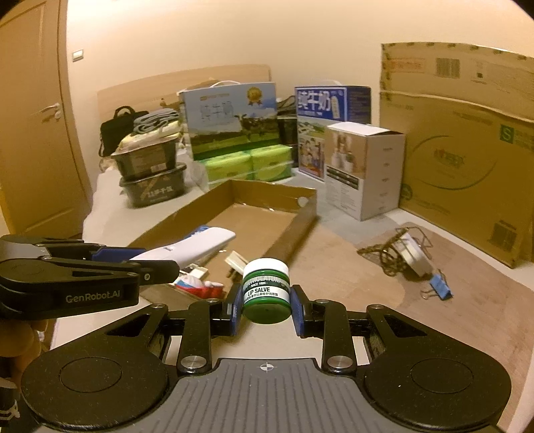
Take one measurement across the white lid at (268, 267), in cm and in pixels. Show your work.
Actual size ≈ 2.4 cm
Edges: (244, 268), (287, 267)
Apparent size = √((287 − 244)² + (268 − 267)²) = 43 px
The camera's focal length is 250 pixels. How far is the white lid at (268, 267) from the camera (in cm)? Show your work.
Distance from the camera = focal length × actual size / apparent size = 250 × 2.4 / 43 = 14.0 cm
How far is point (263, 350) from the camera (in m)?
0.258
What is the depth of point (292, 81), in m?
1.555
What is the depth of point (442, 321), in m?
0.252
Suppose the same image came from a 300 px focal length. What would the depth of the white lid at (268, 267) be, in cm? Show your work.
Distance from the camera = focal length × actual size / apparent size = 300 × 2.4 / 43 = 16.7 cm
